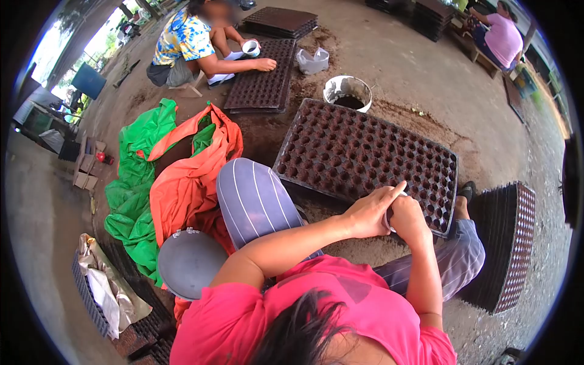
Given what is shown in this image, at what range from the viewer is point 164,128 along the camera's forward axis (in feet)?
3.326

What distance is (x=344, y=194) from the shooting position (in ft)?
1.602

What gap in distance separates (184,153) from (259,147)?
19.72 inches

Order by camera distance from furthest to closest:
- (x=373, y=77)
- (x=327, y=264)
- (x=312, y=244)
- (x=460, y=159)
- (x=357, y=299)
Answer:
(x=373, y=77) > (x=460, y=159) > (x=327, y=264) > (x=312, y=244) > (x=357, y=299)

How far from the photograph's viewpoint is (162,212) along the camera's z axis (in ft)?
2.020

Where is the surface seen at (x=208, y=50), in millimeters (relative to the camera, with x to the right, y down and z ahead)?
(-420, -646, 687)

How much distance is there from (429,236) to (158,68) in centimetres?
138.3

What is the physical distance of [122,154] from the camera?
963 millimetres

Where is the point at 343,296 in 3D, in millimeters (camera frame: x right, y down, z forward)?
(68, 157, 213)

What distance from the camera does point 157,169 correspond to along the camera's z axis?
3.338 feet

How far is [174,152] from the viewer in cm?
99.3

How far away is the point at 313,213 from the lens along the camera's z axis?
800 millimetres

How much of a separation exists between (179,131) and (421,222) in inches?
49.36

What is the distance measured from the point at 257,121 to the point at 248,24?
1.314m

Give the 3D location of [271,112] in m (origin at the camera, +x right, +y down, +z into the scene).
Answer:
(-0.109, -0.348, 0.890)

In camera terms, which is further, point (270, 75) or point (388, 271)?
point (270, 75)

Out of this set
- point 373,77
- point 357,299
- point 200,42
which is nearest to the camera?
point 357,299

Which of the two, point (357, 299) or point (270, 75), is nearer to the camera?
point (357, 299)

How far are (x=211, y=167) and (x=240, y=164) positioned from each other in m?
0.399

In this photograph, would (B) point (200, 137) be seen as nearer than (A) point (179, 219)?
No

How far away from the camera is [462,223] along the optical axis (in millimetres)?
435

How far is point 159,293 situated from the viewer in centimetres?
84.4

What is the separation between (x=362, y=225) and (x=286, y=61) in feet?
3.300
